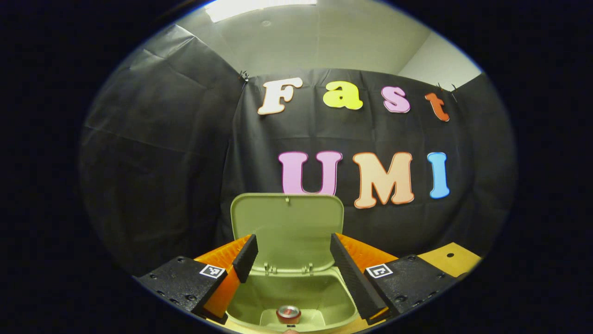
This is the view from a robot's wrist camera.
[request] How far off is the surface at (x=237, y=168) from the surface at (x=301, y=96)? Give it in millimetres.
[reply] 590mm
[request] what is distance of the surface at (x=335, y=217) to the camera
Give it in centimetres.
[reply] The depth is 22.0cm.
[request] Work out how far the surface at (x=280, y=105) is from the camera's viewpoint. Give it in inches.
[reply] The depth is 30.1in.
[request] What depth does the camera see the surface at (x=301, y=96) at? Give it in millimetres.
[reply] About 746mm from the camera.
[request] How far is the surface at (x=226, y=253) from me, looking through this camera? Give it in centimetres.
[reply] 9.4cm, roughly.
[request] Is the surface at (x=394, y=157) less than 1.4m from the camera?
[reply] Yes.
